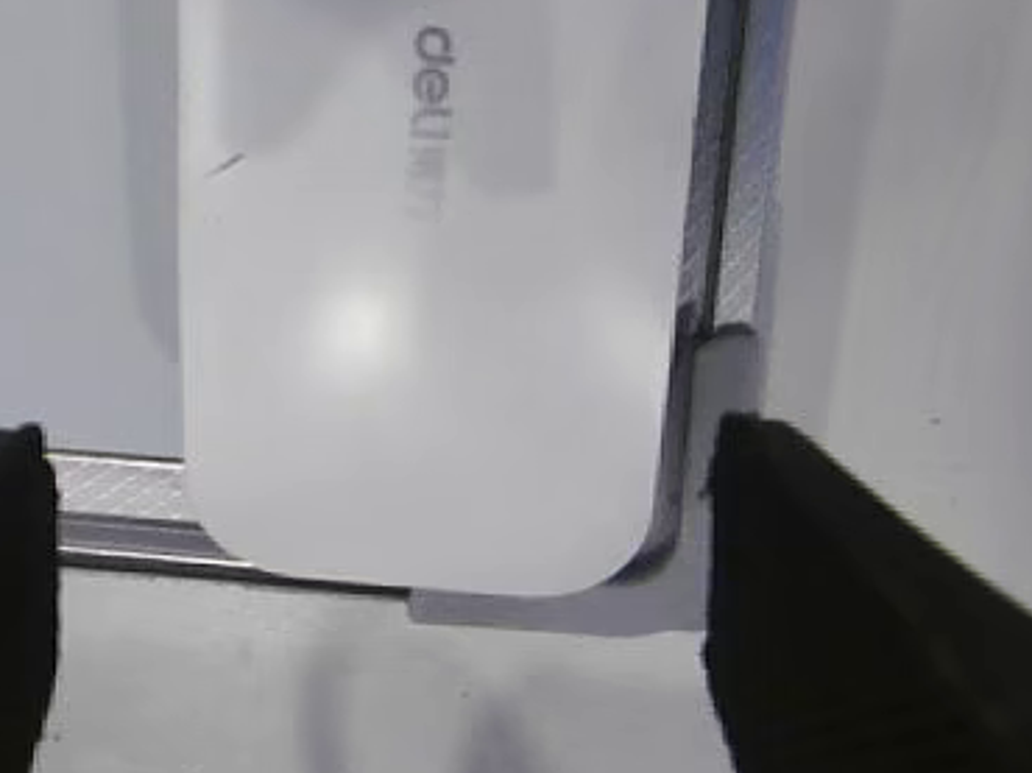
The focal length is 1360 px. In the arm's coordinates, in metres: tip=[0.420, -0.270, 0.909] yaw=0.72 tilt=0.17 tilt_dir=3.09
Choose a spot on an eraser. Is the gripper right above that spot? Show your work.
Eraser: at (439, 132)
Where the gripper would land: (415, 312)
Gap right in the picture ≈ 0.002 m
Gap up in the picture ≈ 0.022 m
Picture right, in the arm's axes = (cos(yaw), sin(yaw)) = (cos(0.72), sin(0.72)) = (0.752, 0.659)
Picture up, in the arm's axes = (-sin(yaw), cos(yaw)) = (-0.659, 0.752)
Move = gap right · picture right + gap up · picture up = 0.002 · (0.752, 0.659) + 0.022 · (-0.659, 0.752) = (-0.013, 0.018) m
Goal = tip + move = (0.420, -0.270) + (-0.013, 0.018) = (0.407, -0.252) m
Distance to move = √((-0.013)² + 0.018²) = 0.022 m
Lined up (within 0.02 m)? 0.022 ≥ 0.02, so no
